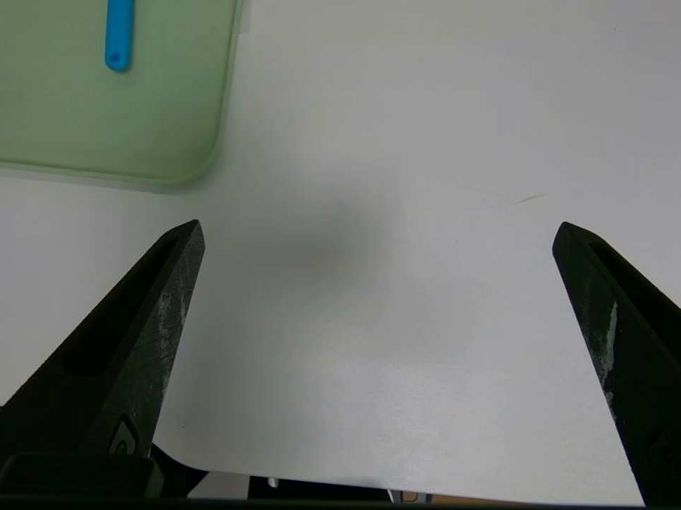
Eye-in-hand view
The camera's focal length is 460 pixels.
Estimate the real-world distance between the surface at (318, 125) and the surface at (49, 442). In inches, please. About 10.4 inches.
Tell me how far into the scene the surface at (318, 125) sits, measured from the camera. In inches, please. Close to 11.8 inches.
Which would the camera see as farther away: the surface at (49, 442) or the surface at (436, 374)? The surface at (436, 374) is further away.
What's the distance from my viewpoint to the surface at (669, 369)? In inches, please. Its depth is about 3.0 inches.
